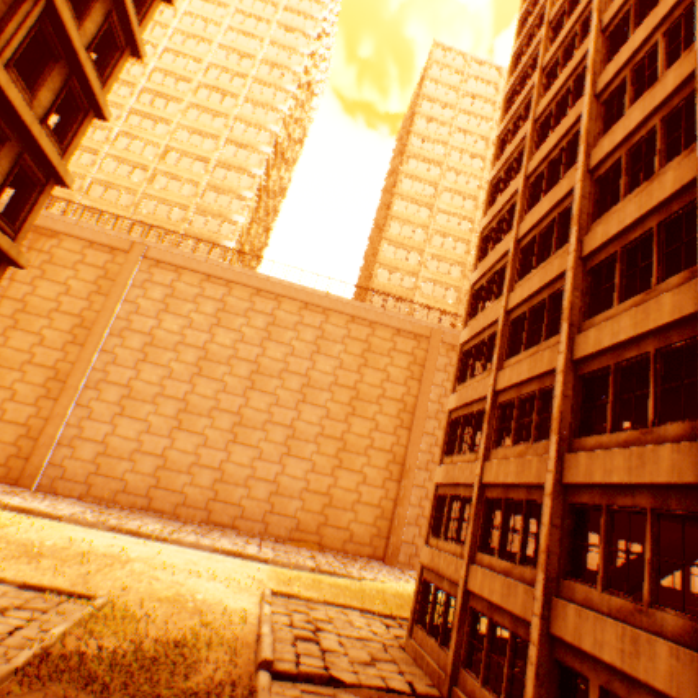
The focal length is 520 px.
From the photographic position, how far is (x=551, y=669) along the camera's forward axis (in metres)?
11.3

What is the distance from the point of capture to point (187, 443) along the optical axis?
4039 centimetres

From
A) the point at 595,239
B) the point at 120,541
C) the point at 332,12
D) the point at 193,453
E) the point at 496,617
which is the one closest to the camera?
the point at 595,239

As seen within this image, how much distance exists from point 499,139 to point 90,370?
1279 inches

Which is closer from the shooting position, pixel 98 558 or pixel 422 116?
pixel 98 558

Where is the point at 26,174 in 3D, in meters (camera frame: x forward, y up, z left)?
(16.47, 5.37, 9.56)

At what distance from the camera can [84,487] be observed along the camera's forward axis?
3900 centimetres

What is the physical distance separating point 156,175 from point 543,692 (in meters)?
55.2

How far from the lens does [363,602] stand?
2663 cm

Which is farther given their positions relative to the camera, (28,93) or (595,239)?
(28,93)

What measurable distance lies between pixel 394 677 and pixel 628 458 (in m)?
10.7

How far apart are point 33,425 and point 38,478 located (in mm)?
3525

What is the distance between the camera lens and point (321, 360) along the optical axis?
141ft

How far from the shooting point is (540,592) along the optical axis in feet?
38.7

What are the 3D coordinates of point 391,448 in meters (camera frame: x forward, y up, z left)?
(42.19, -7.55, -3.60)

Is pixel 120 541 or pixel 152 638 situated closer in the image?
pixel 152 638

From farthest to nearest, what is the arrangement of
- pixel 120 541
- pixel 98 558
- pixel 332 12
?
1. pixel 332 12
2. pixel 120 541
3. pixel 98 558

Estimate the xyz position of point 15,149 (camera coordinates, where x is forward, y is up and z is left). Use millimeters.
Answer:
(15523, 5773, 9361)

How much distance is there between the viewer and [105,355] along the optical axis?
1614 inches

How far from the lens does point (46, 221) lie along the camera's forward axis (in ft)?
139

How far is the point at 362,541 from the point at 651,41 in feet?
119

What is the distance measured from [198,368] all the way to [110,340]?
6588mm

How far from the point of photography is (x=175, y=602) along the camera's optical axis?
69.1 feet
